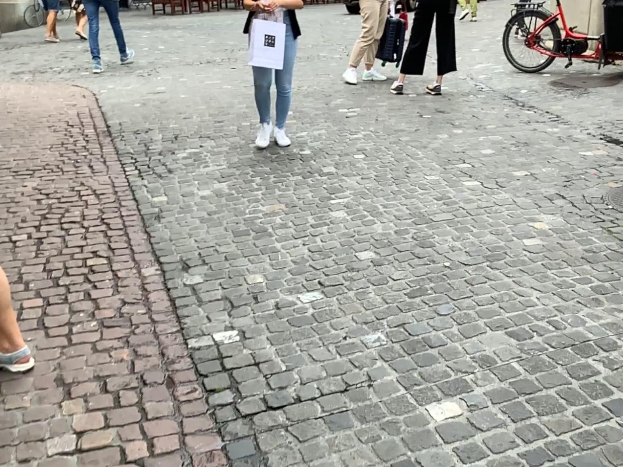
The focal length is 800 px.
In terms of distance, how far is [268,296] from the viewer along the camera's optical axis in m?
3.50

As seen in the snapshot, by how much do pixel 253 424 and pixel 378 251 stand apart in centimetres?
148

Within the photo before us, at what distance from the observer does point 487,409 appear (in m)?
2.54

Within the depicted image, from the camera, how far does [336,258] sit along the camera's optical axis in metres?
3.83

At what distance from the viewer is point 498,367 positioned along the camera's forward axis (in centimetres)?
276

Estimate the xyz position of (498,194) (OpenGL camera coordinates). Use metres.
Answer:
(1.08, 0.23, -4.61)

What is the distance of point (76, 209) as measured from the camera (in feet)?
15.9

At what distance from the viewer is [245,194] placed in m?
4.88

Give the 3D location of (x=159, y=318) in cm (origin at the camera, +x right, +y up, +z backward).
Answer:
(-63, -36, -337)

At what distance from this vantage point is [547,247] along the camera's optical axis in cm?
379

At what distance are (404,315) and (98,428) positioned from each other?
4.11ft

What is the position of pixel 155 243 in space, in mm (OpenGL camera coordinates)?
(-814, -53, -4236)

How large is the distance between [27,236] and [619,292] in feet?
10.0

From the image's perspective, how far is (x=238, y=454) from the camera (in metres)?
2.45

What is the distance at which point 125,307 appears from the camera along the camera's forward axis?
3.50m
